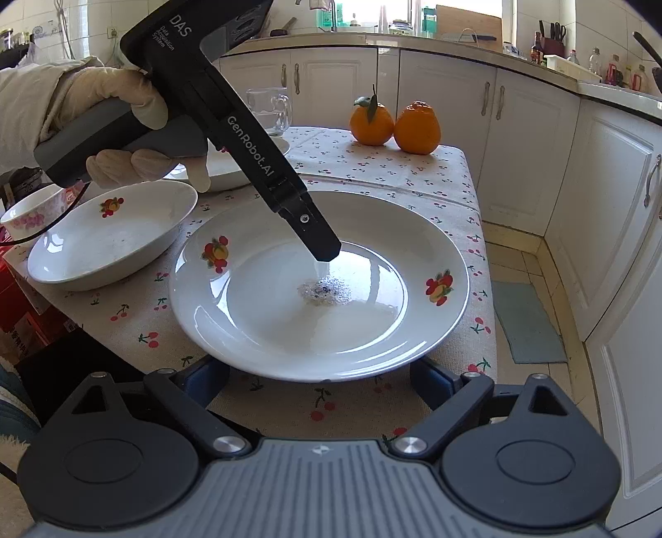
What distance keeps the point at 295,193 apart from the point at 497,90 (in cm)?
118.4

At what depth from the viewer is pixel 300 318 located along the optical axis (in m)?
0.16

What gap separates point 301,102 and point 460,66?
2.231ft

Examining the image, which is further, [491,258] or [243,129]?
[491,258]

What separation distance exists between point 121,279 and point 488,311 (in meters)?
0.28

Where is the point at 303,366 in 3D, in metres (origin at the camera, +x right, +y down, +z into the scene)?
(-0.008, 0.038, 0.141)

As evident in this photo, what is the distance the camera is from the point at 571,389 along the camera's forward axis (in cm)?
65.7

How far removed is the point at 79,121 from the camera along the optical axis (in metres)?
0.12

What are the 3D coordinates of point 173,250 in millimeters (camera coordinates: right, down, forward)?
(-126, -29, 240)

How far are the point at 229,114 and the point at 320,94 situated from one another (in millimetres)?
1219

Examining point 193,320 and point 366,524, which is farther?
point 193,320

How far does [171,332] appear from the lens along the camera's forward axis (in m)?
0.17

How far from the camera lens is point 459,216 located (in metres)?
0.29

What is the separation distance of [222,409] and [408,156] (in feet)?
1.49

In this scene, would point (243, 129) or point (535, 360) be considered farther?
point (535, 360)

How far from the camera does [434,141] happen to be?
0.44 meters

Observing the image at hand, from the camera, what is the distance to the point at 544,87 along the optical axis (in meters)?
0.74

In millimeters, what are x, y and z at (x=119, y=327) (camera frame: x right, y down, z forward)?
(-133, 28, 172)

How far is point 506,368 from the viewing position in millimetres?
751

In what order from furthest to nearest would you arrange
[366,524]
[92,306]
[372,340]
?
1. [92,306]
2. [372,340]
3. [366,524]

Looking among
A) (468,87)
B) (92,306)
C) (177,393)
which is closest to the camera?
(177,393)

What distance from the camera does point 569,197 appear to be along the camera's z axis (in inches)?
34.53

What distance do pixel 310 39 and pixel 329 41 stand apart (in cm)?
7.6
